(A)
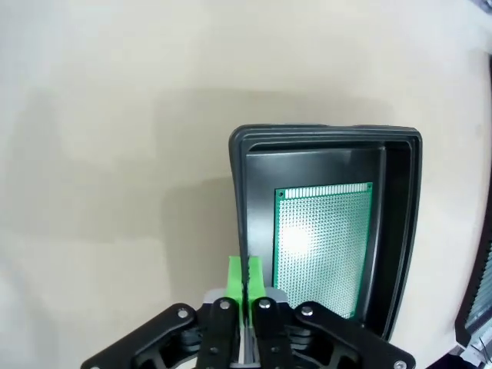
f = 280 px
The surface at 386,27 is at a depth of 19 centimetres.
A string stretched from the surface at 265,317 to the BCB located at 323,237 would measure 9 centimetres.
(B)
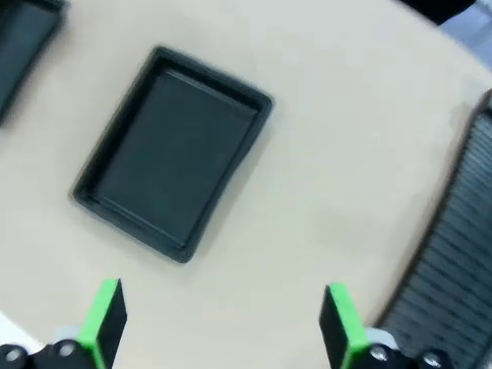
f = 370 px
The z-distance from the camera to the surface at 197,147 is 38 centimetres.
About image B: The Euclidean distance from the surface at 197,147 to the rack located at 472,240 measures 33 centimetres.
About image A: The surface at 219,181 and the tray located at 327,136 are 8 centimetres apart.
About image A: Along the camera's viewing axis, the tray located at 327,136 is 13 centimetres out.
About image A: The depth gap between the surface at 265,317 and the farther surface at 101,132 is 6 centimetres.
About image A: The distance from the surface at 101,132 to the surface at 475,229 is 44 centimetres.
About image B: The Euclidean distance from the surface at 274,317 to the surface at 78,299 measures 22 centimetres.
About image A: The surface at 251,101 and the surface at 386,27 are 15 centimetres apart.
